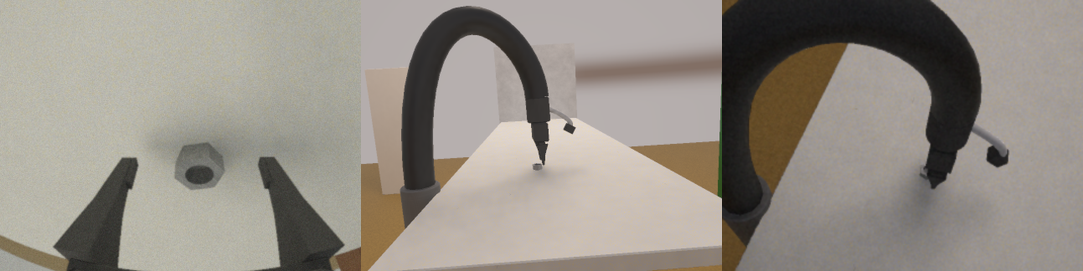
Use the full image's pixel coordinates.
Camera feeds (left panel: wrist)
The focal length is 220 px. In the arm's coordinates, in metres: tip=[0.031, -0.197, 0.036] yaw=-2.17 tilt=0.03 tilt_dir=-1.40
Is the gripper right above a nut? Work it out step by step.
Nut: at (202, 174)
Where the gripper would land: (197, 139)
Error right in the image ≈ 0.003 m
Error up in the image ≈ -0.024 m
Image right, in the arm's axes = (cos(yaw), sin(yaw)) = (cos(-2.17), sin(-2.17)) = (-0.564, -0.826)
Image up, in the arm's axes = (-sin(yaw), cos(yaw)) = (0.826, -0.564)
Move = error right × image right + error up × image up = 0.003 × (-0.564, -0.826) + (-0.024) × (0.826, -0.564) = (-0.022, 0.011) m
Target = tip + move = (0.031, -0.197) + (-0.022, 0.011) = (0.009, -0.186) m
Length of the move = √((-0.022)² + 0.011²) = 0.025 m
Lined up (within 0.02 m)? 0.025 ≥ 0.02, so no
